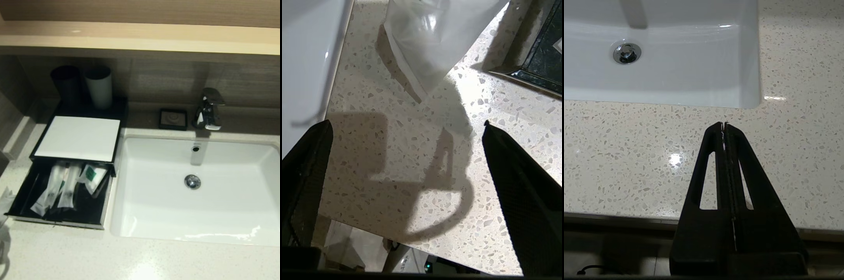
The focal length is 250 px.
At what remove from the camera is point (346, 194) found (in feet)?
0.64

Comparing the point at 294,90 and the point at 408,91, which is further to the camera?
the point at 294,90

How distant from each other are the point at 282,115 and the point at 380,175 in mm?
313

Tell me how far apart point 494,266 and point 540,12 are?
0.19 meters

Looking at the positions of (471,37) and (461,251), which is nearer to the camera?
(471,37)

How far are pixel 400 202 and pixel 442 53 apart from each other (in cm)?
11.5

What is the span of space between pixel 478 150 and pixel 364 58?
103 mm

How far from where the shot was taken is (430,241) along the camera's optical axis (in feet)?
0.68

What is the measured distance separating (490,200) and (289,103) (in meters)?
0.36

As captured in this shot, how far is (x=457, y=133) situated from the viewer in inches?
7.26

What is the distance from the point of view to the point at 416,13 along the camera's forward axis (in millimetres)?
164

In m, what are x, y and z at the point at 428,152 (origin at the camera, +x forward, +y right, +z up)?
(0.188, 0.004, -0.009)

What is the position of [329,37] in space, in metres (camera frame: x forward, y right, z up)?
(0.380, -0.146, 0.161)

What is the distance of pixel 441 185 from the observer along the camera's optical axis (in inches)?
7.64

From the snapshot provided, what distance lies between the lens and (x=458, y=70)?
0.570ft

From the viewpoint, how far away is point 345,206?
19.8 centimetres

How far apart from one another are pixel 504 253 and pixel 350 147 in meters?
0.15

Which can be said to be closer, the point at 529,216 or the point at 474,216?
the point at 529,216

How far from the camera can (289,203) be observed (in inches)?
2.66

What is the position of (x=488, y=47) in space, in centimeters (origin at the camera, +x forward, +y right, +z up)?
(17.0, 4.2, 6.0)

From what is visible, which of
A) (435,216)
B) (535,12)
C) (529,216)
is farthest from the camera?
(435,216)

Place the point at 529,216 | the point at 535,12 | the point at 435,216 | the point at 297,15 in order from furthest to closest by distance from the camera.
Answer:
the point at 297,15 > the point at 435,216 > the point at 535,12 > the point at 529,216

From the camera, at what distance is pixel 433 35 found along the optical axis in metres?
0.17
